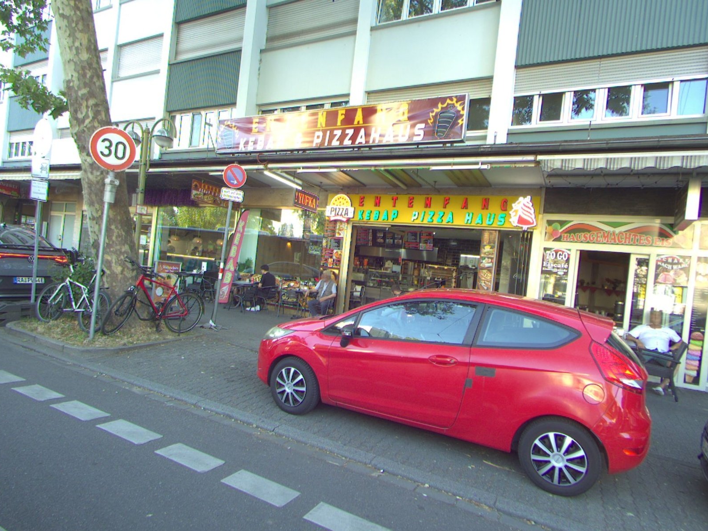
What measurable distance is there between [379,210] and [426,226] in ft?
4.06

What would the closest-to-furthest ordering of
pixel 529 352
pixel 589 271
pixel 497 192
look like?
pixel 529 352
pixel 497 192
pixel 589 271

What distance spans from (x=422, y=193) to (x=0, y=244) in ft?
27.4

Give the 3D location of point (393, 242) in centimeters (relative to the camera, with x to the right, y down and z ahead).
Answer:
(125, -70, 1409)

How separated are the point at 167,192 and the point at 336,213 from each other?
638cm

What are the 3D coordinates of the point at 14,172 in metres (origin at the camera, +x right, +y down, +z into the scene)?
(-12.13, -3.19, 15.20)

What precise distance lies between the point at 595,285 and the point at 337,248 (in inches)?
301

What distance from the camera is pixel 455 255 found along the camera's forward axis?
1570 centimetres

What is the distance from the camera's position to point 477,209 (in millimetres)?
9514

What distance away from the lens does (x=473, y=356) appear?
12.3 ft

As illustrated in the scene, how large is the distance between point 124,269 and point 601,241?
27.8ft

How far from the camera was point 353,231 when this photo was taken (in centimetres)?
1105

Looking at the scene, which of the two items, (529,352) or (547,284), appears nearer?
(529,352)

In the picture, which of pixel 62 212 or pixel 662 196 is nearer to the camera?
pixel 662 196

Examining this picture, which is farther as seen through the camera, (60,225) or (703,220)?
(60,225)

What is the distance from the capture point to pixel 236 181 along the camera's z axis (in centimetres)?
794

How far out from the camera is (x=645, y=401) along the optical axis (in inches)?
136

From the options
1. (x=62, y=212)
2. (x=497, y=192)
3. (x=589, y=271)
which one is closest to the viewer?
(x=497, y=192)

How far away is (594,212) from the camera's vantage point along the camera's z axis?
28.0ft

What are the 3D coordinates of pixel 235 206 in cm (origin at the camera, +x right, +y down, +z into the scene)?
(-344, -163, 1253)

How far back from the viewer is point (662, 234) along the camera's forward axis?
8.01m

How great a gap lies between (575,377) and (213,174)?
9.06m

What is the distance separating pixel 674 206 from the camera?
795cm
